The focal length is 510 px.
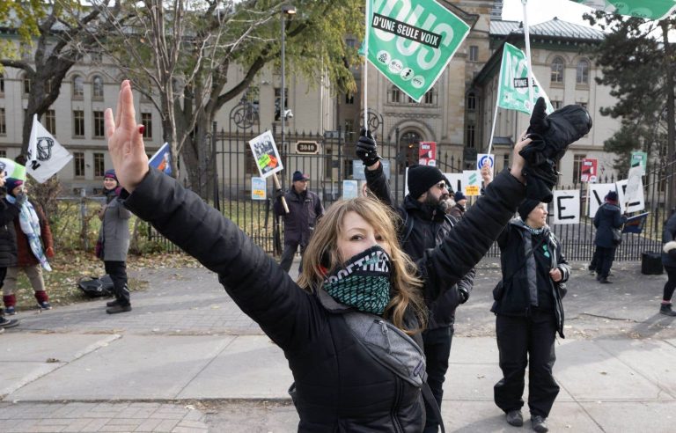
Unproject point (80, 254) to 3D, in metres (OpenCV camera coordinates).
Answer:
(-5.68, 0.84, 11.30)

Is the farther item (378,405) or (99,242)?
(99,242)

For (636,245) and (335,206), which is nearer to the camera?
(335,206)

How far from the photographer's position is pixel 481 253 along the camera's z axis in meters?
2.01

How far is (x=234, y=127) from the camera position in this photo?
3950cm

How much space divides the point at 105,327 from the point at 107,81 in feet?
148

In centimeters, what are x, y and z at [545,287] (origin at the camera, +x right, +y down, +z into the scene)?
(170, 58, 420)

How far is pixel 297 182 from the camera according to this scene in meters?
9.20

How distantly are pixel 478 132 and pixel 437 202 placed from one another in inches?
2229

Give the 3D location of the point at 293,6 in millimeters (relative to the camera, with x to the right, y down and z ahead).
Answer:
(-1769, -8356, 20391)

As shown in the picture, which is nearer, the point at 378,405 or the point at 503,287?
the point at 378,405

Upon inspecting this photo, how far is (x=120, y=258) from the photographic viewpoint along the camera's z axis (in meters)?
7.38

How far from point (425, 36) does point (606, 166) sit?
44.8 meters

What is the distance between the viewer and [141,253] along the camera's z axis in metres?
11.7

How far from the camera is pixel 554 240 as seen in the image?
4422 mm

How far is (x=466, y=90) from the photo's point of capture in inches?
2304

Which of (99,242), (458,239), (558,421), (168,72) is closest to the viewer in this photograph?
(458,239)

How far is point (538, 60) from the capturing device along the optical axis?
4566cm

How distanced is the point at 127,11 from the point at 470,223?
12639 mm

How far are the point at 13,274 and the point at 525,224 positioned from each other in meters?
6.63

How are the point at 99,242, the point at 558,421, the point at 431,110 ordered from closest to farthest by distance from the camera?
the point at 558,421 → the point at 99,242 → the point at 431,110

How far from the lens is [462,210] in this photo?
528cm

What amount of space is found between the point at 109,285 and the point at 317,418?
24.3 ft
